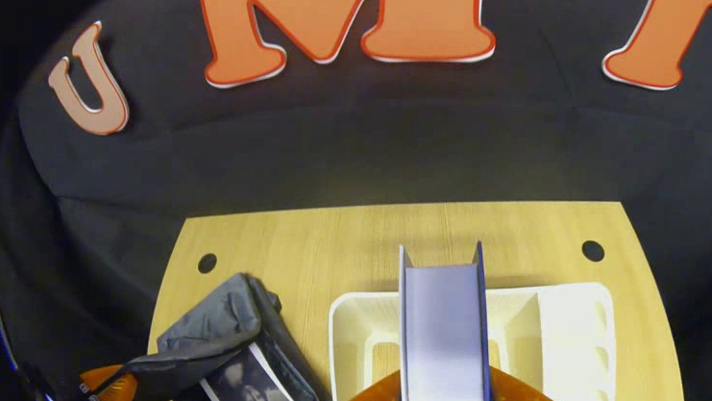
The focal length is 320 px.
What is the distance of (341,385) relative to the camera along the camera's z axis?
317 mm

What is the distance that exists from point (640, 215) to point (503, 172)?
46.9 cm

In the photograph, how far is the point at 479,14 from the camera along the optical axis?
0.888ft

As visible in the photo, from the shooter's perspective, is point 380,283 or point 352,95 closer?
point 352,95

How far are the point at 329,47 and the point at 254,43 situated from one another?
0.100 meters

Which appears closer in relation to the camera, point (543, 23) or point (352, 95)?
point (543, 23)

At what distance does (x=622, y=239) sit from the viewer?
1.580ft

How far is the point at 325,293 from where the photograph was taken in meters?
0.556

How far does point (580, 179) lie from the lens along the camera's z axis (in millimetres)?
500

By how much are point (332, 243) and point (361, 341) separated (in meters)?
0.252

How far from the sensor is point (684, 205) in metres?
0.452

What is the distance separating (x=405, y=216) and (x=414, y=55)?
39.8 cm

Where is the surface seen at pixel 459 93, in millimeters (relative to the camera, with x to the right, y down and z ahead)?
(132, -172, 384)

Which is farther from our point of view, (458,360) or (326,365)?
(326,365)

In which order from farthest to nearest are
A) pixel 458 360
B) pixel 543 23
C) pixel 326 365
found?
pixel 326 365, pixel 543 23, pixel 458 360

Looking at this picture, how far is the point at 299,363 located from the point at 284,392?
0.068m

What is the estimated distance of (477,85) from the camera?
36.6 centimetres

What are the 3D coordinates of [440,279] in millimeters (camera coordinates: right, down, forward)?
(30, 32, 104)

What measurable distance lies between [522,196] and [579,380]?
0.457 m

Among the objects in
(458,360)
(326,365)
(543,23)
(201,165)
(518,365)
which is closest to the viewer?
(458,360)

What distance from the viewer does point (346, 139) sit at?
19.51 inches

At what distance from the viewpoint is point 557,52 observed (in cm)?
28.9

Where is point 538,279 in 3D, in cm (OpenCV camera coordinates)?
(33.4, 16.1, 47.4)
